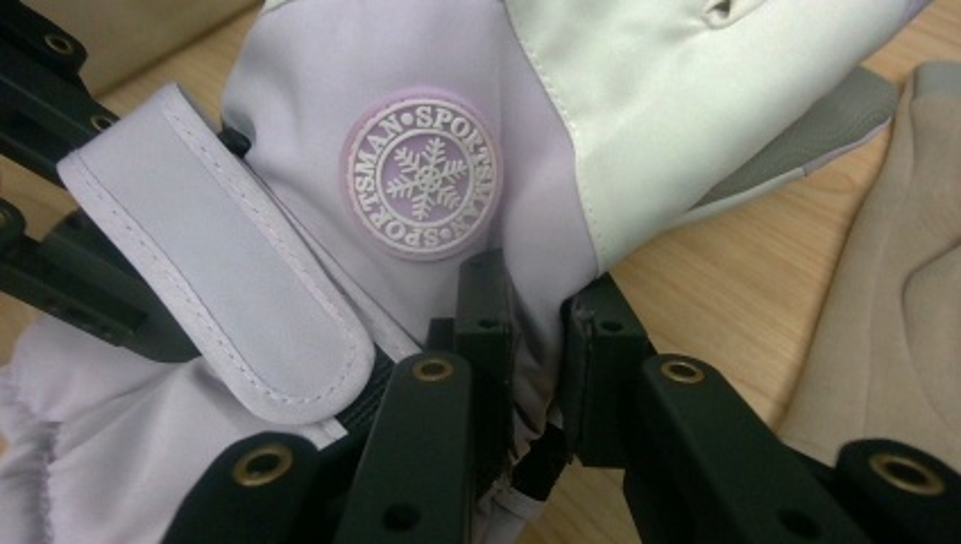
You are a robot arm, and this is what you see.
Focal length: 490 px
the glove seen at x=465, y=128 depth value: 7.8 centimetres
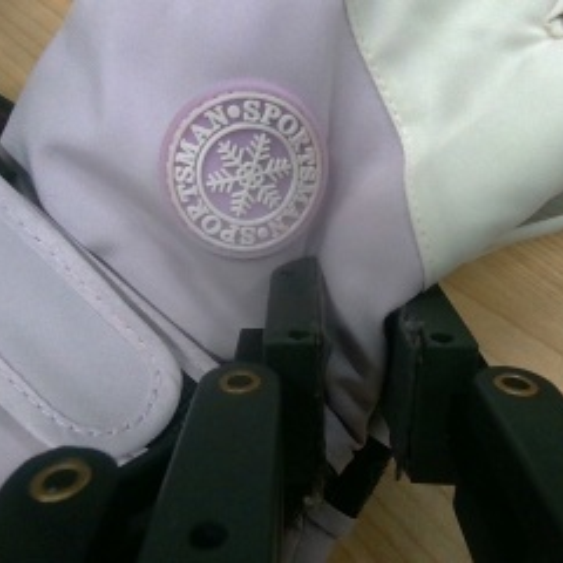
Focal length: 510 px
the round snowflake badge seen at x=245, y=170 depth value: 7.9 centimetres
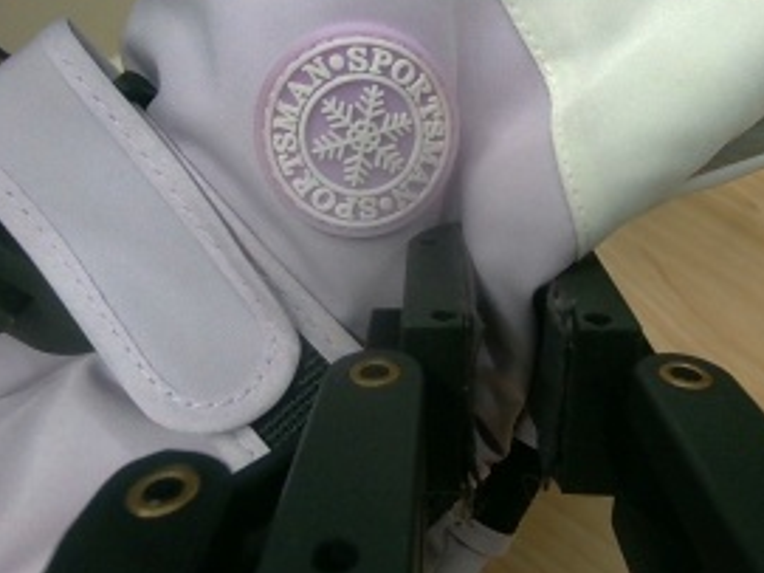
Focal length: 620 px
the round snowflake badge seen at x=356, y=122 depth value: 8.0 centimetres
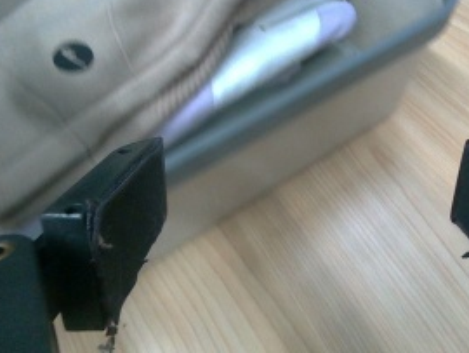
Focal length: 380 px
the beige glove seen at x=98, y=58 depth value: 16.2 centimetres
